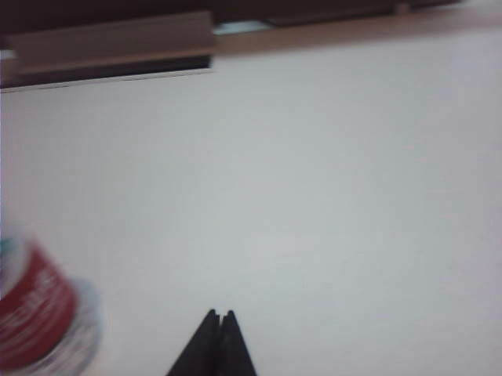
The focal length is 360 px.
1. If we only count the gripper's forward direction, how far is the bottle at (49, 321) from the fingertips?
Approximately 5.8 centimeters
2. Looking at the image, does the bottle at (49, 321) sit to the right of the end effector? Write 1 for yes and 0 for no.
0
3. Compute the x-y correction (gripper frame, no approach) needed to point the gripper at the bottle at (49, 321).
10.0 centimeters to the left, then 7.6 centimeters down
